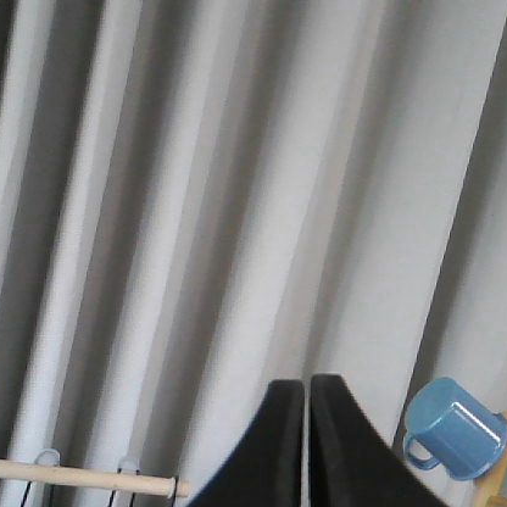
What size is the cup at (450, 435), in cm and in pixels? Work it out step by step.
Actual size ~ 10.5 cm
Edges: (409, 405), (492, 465)
Size in the image = sqrt((492 - 409)**2 + (465 - 405)**2) = 102 px
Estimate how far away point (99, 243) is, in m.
0.600
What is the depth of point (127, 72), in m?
0.568
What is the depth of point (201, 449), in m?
0.669
